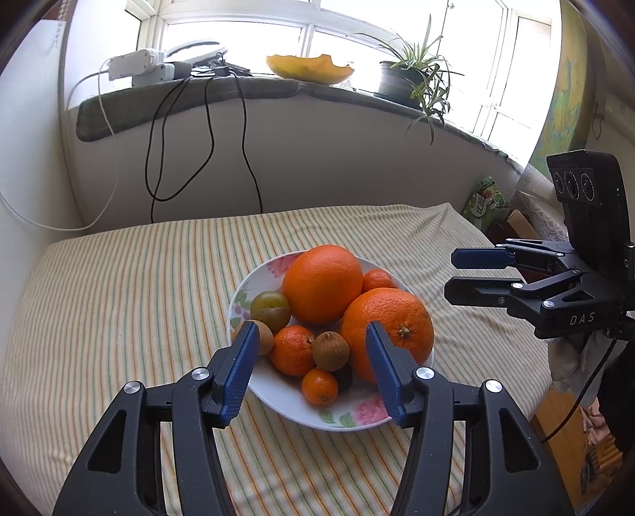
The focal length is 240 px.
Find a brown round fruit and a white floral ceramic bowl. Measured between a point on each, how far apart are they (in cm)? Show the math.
Brown round fruit: at (331, 350), depth ≈ 15.4 cm
White floral ceramic bowl: at (358, 409), depth ≈ 14.7 cm
Difference across the image ≈ 4.9 cm
Depth difference = 15.4 - 14.7 = 0.7 cm
Straight-line distance = √(difference across the image² + depth difference²) = √(4.9² + 0.7²) = 4.9 cm
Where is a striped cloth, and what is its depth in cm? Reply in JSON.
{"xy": [113, 309], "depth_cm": 18.7}
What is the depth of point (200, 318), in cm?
20.7
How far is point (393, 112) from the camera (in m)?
0.453
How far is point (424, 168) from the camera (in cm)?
59.5
